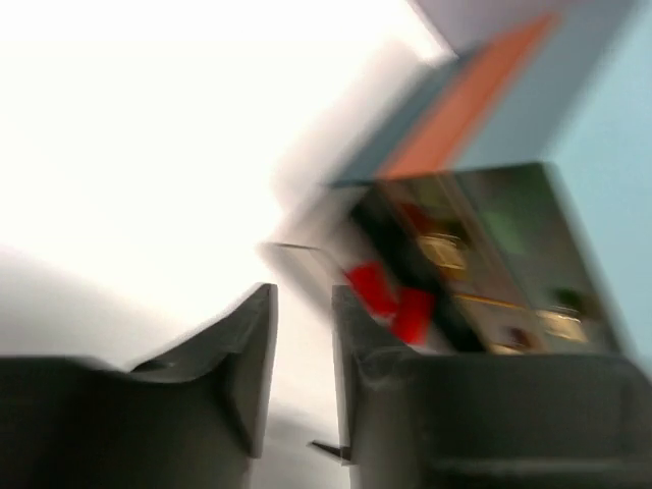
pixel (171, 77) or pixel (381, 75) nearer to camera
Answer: Pixel (171, 77)
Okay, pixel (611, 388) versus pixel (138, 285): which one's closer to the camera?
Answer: Pixel (611, 388)
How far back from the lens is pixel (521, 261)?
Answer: About 12.9 in
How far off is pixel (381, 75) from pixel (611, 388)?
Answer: About 19.0 in
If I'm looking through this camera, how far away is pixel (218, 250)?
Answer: About 14.4 in
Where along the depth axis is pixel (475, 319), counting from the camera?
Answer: About 17.7 in
